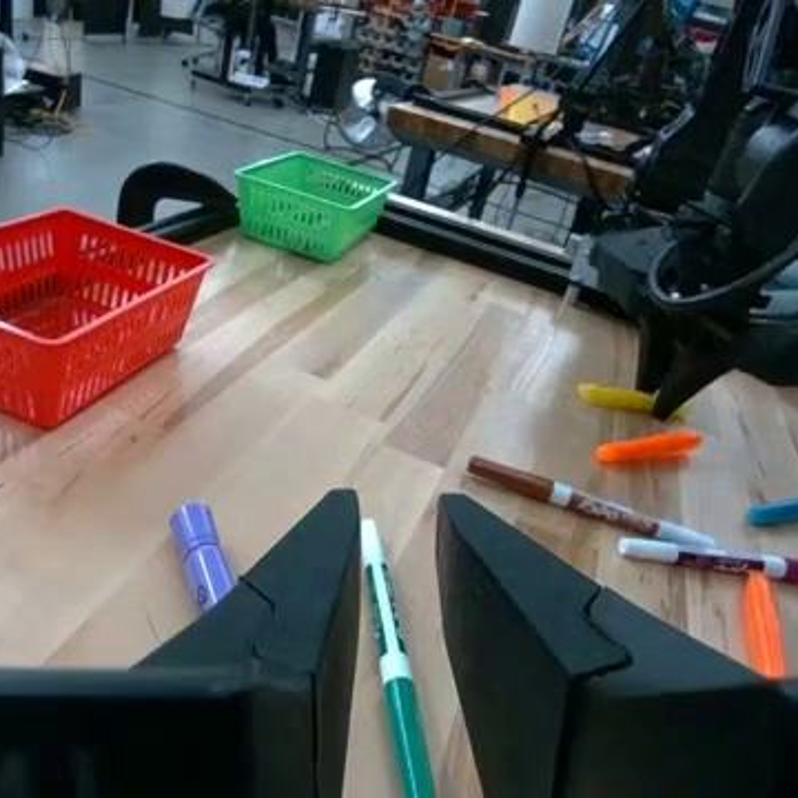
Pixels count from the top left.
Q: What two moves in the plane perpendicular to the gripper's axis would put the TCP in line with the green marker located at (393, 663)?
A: Go 0.3 in right and 4.8 in down.
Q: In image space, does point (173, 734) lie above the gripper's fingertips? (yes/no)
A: No.
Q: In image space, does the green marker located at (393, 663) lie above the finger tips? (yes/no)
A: No.
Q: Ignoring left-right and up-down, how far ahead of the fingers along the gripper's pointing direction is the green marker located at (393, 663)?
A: Around 4.6 in forward.
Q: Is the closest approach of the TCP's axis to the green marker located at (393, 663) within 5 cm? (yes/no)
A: no
